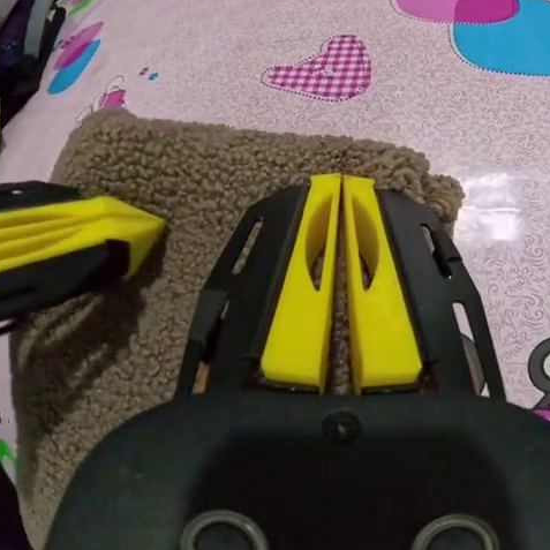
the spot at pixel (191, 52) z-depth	12.4 inches
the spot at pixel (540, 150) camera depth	6.1 inches
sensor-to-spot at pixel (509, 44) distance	6.8 inches
